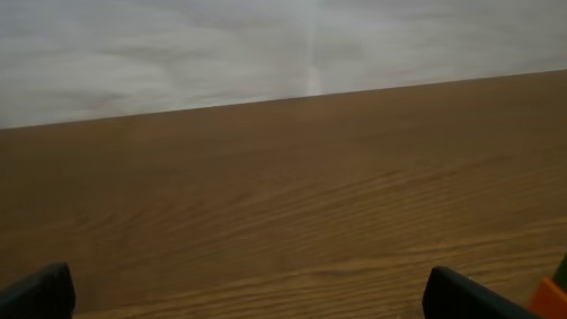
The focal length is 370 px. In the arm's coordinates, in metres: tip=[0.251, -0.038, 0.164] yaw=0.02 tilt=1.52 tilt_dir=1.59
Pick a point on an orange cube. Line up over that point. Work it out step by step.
Orange cube: pixel (554, 306)
Spot straight below the gripper: below the picture
Gap right in the picture: about 0.187 m
Gap up in the picture: about 0.096 m
Picture right, in the arm's axes = (cos(yaw), sin(yaw)) = (cos(0.02), sin(0.02)) = (1.000, 0.020)
Picture up, in the arm's axes = (-sin(yaw), cos(yaw)) = (-0.020, 1.000)
Move = gap right * picture right + gap up * picture up = 0.187 * (1.000, 0.020) + 0.096 * (-0.020, 1.000) = (0.185, 0.100) m
New position = tip + move = (0.251, -0.038) + (0.185, 0.100) = (0.436, 0.062) m
Length of the move = sqrt(0.185^2 + 0.100^2) = 0.210 m
Lined up before the move (within 0.02 m)? 0.210 >= 0.02, so no
